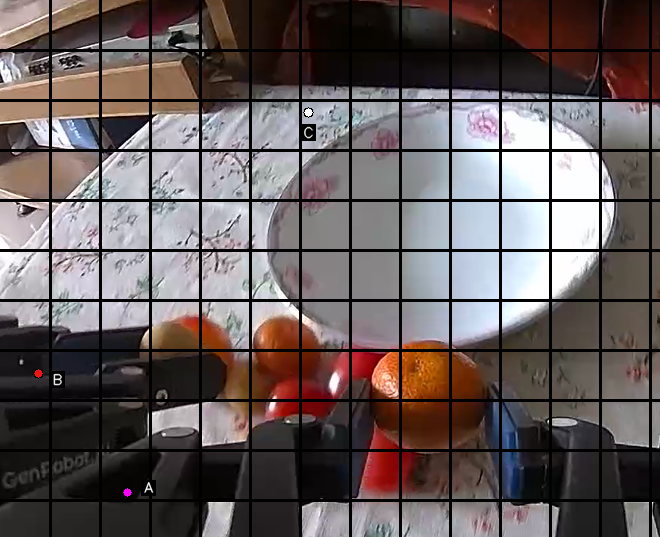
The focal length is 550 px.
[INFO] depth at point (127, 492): 3.1 inches
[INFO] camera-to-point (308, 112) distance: 17.8 inches
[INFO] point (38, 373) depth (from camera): 7.7 inches
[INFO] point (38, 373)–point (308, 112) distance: 12.7 inches
